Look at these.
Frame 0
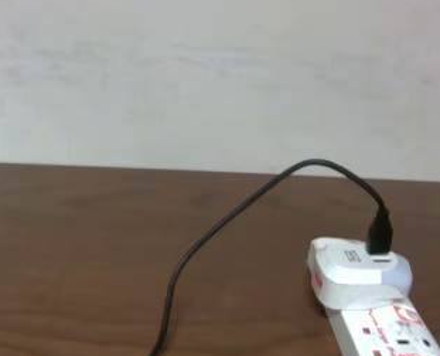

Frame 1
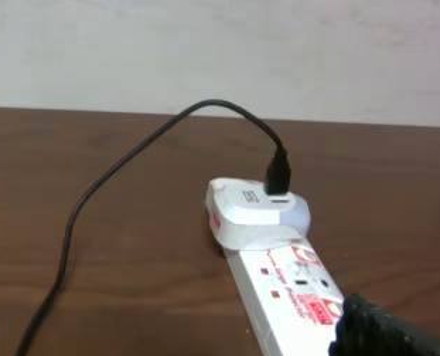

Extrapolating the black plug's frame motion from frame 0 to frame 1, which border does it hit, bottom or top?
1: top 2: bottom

1

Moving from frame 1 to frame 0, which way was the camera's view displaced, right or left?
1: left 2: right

1

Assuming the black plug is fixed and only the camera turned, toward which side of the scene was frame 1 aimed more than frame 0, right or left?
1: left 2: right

2

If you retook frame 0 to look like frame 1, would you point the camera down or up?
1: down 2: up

1

